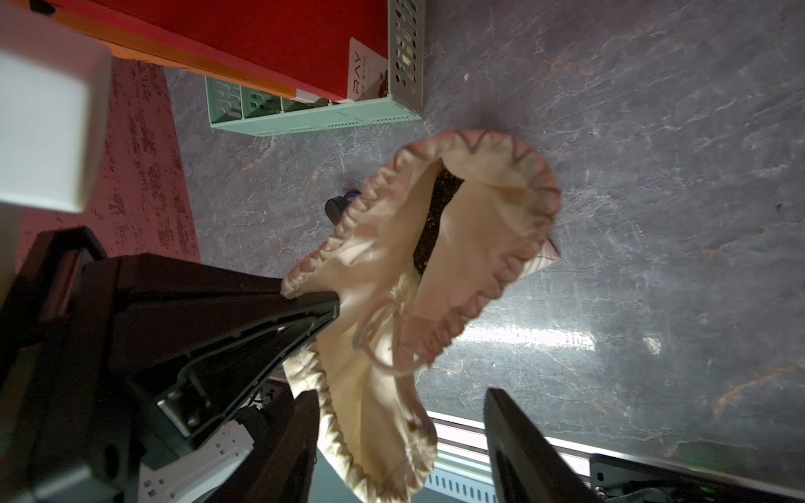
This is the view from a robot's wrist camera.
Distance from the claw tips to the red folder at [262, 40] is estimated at 26.8cm.
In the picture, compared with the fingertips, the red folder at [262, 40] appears higher.
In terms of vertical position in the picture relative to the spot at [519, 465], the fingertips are further up.
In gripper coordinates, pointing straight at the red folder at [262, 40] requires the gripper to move up.
